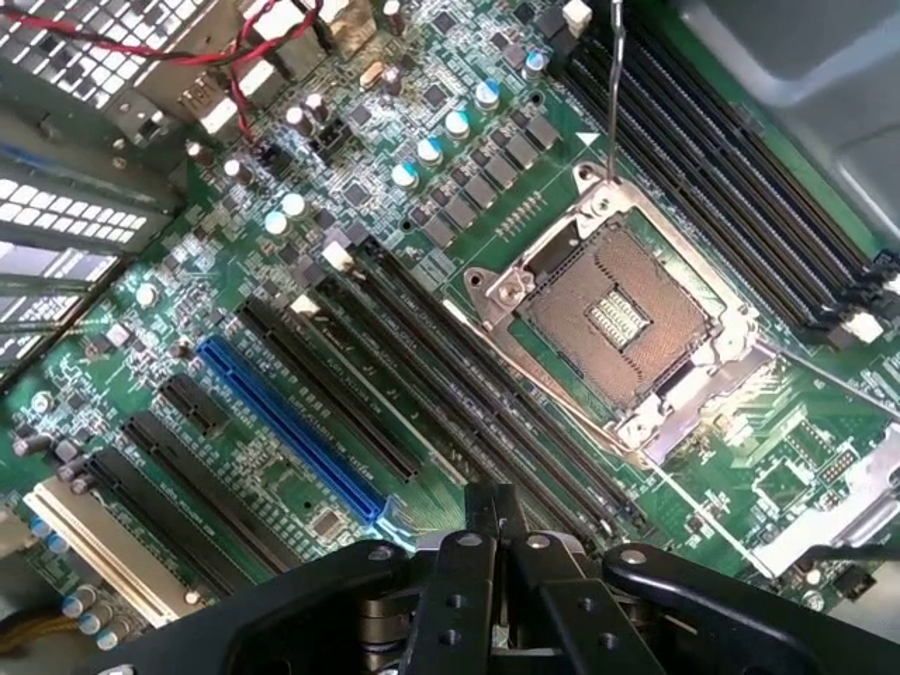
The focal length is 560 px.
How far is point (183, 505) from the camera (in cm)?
21.4
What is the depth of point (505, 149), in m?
0.199
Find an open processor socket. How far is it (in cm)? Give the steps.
Pixel: (612, 317)
Opposite edges: (539, 238), (702, 410)
Size in the image = √((702 − 539)² + (410 − 238)²) = 237 px
Physical size ≈ 8.5 cm
Distance from the camera = focal length × physical size ÷ size in the image = 560 × 8.5 ÷ 237 = 20.1 cm
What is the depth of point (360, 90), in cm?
20.3
